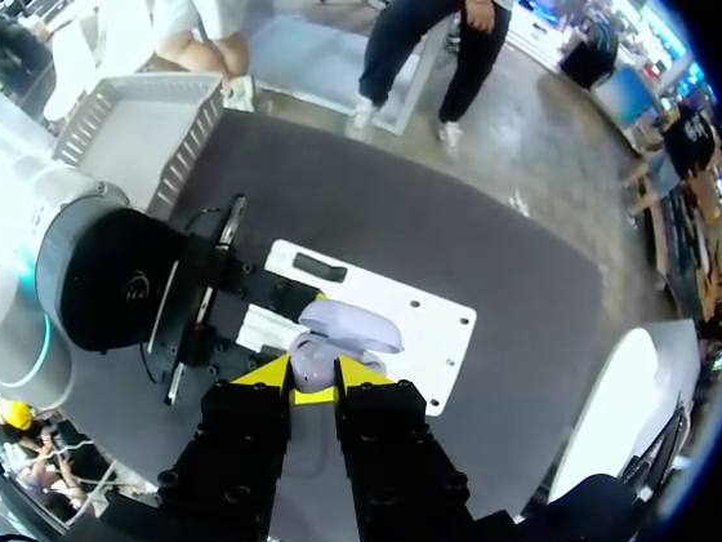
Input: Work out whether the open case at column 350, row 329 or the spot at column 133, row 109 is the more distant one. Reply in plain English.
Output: The spot at column 133, row 109, by depth.
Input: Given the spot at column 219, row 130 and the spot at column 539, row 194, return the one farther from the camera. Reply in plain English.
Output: Probably the spot at column 539, row 194.
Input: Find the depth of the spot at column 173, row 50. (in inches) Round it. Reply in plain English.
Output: Around 23 inches.
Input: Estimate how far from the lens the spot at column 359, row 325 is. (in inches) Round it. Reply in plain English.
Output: Around 4 inches.
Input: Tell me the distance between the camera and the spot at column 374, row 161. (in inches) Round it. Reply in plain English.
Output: Depth: 15 inches.
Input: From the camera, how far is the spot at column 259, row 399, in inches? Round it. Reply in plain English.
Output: Somewhere near 3 inches.
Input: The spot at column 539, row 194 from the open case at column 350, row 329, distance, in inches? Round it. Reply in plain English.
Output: The distance is about 63 inches.
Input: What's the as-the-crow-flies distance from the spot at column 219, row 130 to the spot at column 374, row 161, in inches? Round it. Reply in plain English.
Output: Somewhere around 10 inches.
